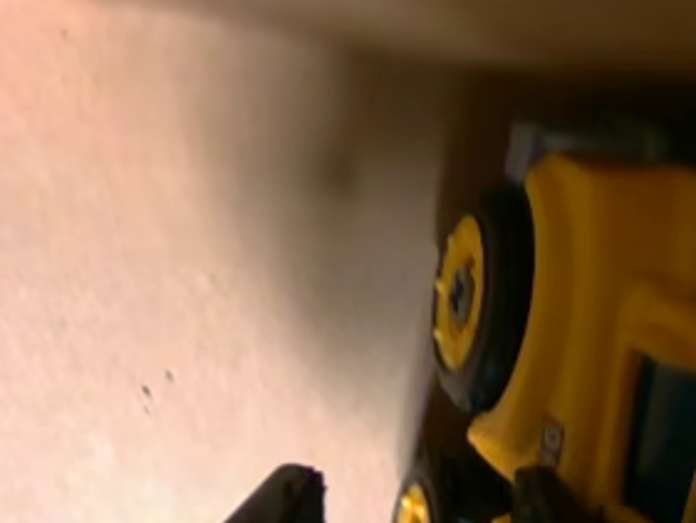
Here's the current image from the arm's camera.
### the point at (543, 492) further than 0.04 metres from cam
Yes

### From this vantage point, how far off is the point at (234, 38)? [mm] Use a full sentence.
Looking through the camera, the point at (234, 38) is about 137 millimetres away.

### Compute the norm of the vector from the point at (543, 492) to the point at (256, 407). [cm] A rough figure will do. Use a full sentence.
The point at (543, 492) and the point at (256, 407) are 7 centimetres apart.

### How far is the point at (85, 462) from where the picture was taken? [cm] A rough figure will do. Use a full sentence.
In camera coordinates, the point at (85, 462) has a depth of 15 centimetres.

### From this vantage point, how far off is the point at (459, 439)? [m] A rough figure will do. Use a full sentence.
The estimated depth of the point at (459, 439) from the camera is 0.15 metres.

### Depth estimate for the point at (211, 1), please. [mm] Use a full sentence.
From the lens, the point at (211, 1) is about 124 millimetres away.

